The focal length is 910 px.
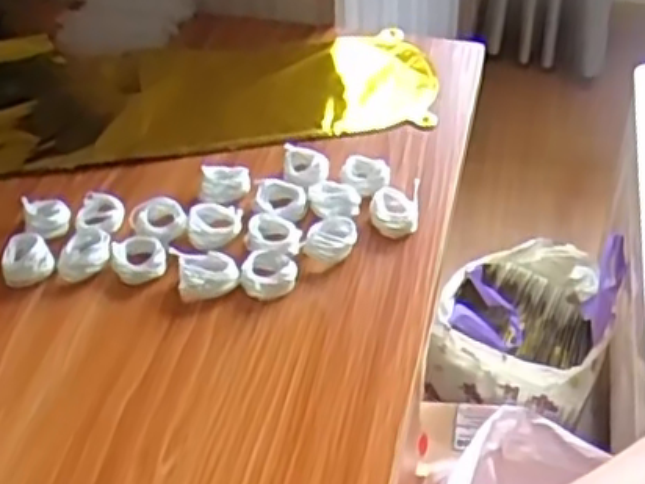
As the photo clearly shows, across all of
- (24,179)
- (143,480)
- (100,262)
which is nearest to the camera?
(143,480)

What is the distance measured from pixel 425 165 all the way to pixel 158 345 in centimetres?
20.8

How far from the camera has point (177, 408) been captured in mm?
430

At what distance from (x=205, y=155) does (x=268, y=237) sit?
0.301ft

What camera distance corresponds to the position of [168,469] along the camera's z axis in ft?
1.330

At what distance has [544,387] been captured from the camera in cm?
112.1

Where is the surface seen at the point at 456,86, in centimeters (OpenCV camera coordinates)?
(9.5, -10.9, 63.8)

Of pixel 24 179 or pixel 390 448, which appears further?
pixel 24 179

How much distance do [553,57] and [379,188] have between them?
5.477ft

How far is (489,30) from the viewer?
6.246ft

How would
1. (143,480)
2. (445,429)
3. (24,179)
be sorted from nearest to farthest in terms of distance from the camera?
(143,480) → (24,179) → (445,429)

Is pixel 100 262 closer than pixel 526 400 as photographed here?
Yes

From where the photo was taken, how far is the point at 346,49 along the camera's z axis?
662 millimetres

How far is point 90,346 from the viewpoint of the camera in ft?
1.509

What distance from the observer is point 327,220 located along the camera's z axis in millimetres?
502

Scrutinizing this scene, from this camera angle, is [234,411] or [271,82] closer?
[234,411]

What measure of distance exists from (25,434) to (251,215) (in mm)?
171

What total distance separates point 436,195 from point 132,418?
22.7cm

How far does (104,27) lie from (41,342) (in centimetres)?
30.3

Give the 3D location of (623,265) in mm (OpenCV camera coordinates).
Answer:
(402, 31, 1192)

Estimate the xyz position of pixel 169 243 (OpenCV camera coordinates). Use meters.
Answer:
(-0.084, 0.001, 0.506)

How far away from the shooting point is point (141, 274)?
48.8 centimetres

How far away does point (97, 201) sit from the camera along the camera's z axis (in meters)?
0.523
